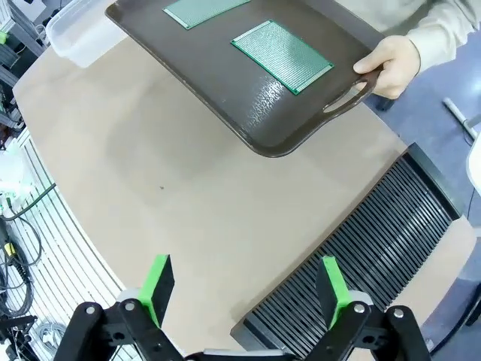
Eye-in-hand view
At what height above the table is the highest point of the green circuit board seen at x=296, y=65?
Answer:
7.6 in
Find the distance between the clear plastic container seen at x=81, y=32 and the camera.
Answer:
23.1 in
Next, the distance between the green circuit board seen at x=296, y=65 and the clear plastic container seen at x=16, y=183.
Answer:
33.1 in
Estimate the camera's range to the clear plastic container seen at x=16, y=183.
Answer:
24.8 in
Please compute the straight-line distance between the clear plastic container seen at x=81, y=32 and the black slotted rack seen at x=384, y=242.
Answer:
35.9 in
